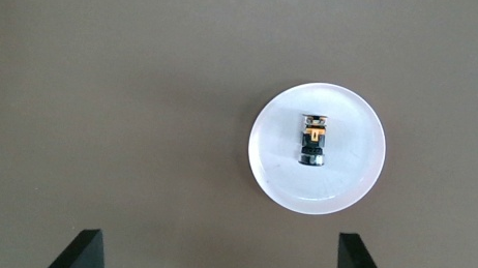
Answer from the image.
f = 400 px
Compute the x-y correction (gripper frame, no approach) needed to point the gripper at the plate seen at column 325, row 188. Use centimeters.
11.9 cm right / 11.5 cm down
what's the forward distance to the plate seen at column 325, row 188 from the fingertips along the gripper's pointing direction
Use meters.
0.388 m
